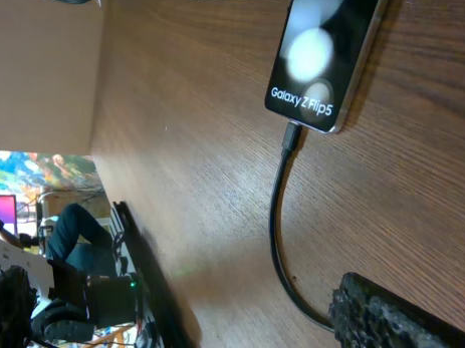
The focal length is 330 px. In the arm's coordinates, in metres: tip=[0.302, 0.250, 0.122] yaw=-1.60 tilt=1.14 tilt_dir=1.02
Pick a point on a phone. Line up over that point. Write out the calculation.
Phone: pixel (335, 13)
Spot straight below the gripper: (430, 245)
Error right in the picture ≈ -0.046 m
Error up in the picture ≈ 0.135 m
Picture right, in the arm's axes = (cos(yaw), sin(yaw)) = (cos(-1.60), sin(-1.60)) = (-0.029, -1.000)
Picture up, in the arm's axes = (-sin(yaw), cos(yaw)) = (1.000, -0.029)
Move = error right * picture right + error up * picture up = -0.046 * (-0.029, -1.000) + 0.135 * (1.000, -0.029) = (0.136, 0.042) m
New position = tip + move = (0.302, 0.250) + (0.136, 0.042) = (0.438, 0.292) m
Distance to move = sqrt(0.136^2 + 0.042^2) = 0.142 m
Lined up before the move (within 0.02 m)? 0.142 >= 0.02, so no
